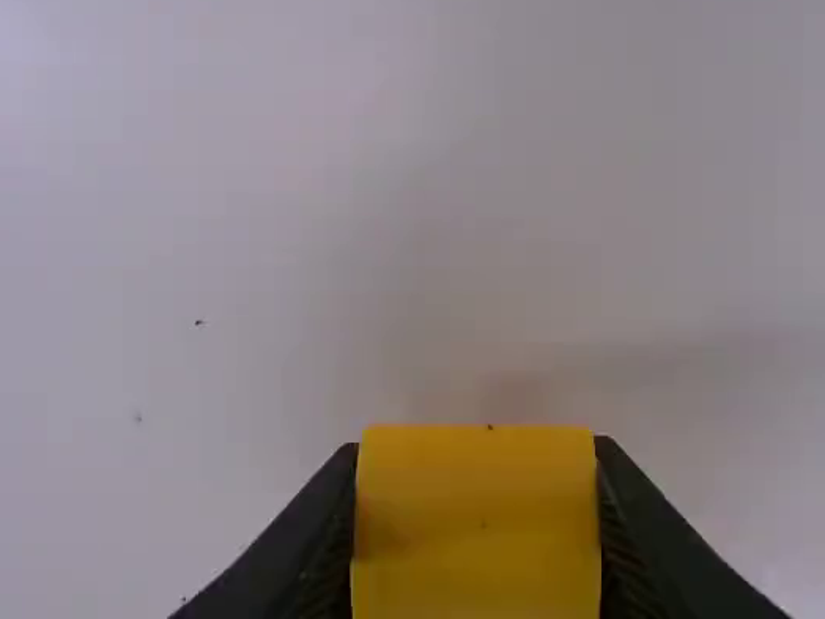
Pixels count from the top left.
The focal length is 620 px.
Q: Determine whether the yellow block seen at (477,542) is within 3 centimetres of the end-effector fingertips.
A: Yes.
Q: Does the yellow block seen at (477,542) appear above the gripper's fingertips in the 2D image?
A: No.
